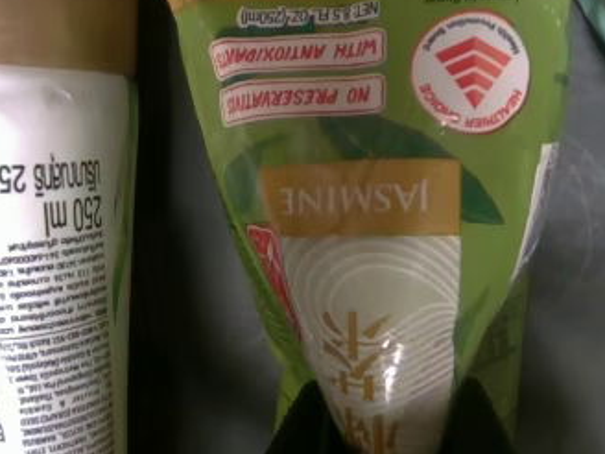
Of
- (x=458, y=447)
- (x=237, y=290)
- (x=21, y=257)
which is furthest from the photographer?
(x=237, y=290)

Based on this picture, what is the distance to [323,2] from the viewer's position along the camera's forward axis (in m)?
0.070

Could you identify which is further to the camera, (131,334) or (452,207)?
(131,334)

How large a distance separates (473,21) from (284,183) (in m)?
0.030

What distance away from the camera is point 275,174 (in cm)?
7.5

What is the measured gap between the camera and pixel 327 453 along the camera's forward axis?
0.253ft

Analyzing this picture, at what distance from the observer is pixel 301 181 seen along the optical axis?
0.241ft

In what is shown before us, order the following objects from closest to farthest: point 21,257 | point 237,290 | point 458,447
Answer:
point 458,447 < point 21,257 < point 237,290

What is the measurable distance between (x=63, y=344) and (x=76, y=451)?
20mm

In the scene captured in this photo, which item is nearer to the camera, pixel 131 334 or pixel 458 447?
pixel 458 447

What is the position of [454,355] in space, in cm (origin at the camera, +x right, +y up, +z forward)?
(1.9, -1.6, 7.4)

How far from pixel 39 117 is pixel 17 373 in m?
0.041

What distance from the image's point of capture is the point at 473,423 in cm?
7.0

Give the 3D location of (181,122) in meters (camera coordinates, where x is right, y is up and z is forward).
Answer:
(-0.025, 0.022, 0.131)

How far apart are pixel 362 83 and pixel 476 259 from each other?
0.084ft

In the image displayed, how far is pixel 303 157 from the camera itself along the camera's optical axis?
0.073m

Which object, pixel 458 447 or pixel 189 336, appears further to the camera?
pixel 189 336

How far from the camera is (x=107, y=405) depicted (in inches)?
4.42

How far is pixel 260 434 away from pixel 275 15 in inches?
3.92

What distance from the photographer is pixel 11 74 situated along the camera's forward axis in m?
0.093

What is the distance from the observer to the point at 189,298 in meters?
0.138

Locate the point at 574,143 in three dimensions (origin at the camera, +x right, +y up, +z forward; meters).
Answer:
(0.053, 0.016, 0.110)
